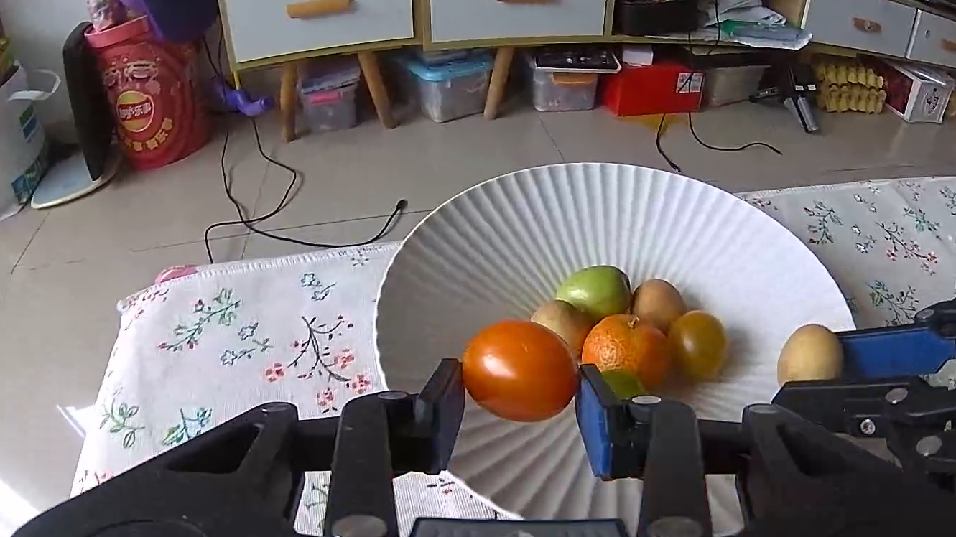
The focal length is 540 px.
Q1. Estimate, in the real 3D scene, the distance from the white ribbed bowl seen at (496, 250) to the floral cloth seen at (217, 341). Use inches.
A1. 6.0 in.

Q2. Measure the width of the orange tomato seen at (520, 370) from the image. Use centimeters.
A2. 3.2 cm.

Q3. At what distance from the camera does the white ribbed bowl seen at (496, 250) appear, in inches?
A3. 10.2 in.

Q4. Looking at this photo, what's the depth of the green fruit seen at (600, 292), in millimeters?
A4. 234 mm.

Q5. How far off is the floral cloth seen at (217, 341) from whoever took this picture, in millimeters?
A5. 241 mm.

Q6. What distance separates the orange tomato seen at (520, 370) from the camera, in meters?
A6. 0.142 m.

